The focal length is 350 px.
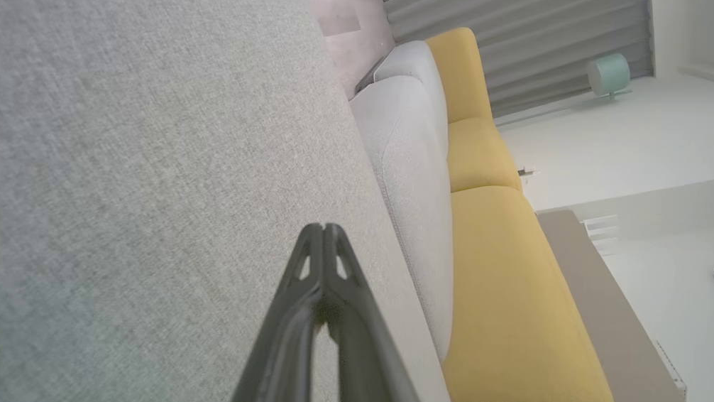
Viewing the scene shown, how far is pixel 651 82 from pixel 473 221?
2.79 meters

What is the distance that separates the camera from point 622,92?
3.11 meters

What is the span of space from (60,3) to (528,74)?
3.85m

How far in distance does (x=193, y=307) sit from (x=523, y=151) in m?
2.90

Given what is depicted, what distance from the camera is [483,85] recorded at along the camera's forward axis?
275.2 cm

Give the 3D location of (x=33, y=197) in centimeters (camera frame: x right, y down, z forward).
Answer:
(-9.9, -0.1, 9.4)

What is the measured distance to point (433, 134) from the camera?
123.8 centimetres

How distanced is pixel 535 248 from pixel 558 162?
55.08 inches

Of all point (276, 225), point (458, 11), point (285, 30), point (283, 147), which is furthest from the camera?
point (458, 11)

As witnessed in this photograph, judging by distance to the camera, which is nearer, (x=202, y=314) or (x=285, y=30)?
(x=202, y=314)

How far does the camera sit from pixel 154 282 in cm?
12.5

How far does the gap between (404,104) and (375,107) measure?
0.451 ft

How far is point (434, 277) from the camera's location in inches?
30.28

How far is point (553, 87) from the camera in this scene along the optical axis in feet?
11.12

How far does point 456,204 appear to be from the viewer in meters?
1.64

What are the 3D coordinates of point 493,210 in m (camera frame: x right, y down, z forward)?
(0.561, 0.040, 1.495)

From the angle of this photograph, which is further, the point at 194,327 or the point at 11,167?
the point at 194,327

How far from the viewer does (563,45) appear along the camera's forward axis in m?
3.21

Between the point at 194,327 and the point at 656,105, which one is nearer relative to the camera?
the point at 194,327

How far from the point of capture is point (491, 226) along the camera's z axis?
54.89 inches

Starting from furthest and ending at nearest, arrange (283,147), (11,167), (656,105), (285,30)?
(656,105), (285,30), (283,147), (11,167)

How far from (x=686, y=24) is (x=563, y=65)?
906mm

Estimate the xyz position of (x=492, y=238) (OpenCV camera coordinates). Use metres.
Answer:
(0.489, 0.139, 1.313)
